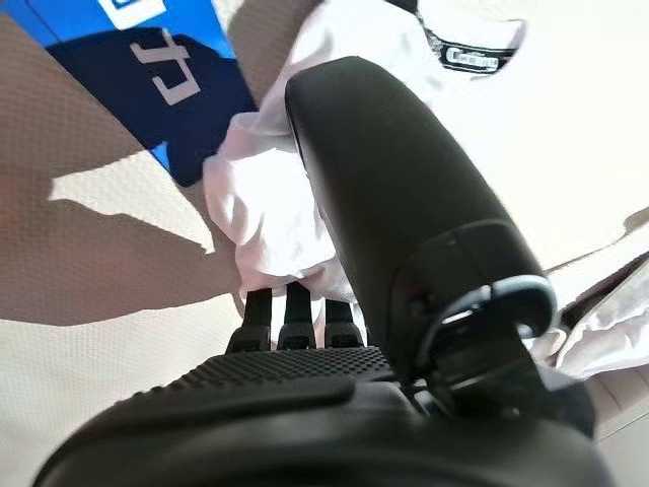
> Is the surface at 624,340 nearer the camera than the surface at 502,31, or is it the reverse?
The surface at 502,31.
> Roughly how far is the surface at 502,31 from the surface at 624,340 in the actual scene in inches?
27.7 inches.
